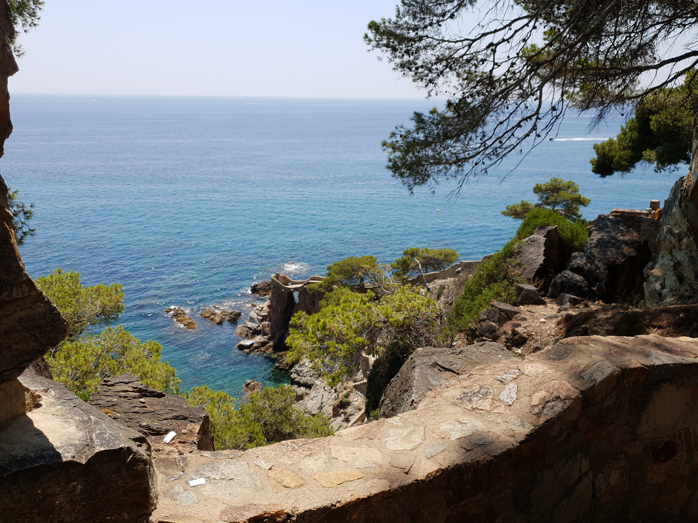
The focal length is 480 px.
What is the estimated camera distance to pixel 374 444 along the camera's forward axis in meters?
2.90

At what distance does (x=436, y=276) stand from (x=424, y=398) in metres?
22.7

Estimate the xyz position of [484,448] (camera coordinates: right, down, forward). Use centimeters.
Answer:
(77, 106, 274)

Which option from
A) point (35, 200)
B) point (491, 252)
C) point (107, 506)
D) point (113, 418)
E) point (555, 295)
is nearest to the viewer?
point (107, 506)

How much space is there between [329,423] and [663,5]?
14920mm

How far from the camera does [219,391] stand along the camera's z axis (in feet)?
36.1

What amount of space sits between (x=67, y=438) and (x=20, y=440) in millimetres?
180

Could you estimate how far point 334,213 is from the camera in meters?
61.6

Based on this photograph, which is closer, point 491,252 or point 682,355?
point 682,355

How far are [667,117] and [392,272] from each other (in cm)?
1614

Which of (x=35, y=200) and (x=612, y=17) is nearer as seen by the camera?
(x=612, y=17)

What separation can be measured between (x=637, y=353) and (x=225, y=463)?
9.42ft

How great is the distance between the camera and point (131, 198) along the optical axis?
6688 cm

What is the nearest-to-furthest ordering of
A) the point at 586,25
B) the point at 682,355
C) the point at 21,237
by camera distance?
the point at 682,355
the point at 586,25
the point at 21,237

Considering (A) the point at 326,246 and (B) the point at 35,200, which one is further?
(B) the point at 35,200

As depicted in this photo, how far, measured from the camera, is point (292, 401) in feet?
50.1

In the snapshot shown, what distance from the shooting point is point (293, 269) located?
4150 centimetres

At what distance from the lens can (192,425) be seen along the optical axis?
15.5ft

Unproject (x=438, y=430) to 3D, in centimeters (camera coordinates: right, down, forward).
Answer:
(55, 105, 298)

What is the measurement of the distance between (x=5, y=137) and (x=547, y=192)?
3107 centimetres

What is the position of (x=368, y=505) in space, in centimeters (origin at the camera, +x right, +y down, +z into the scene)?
(10, 124, 244)

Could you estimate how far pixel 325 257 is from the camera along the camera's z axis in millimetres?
44500

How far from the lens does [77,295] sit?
37.8 feet
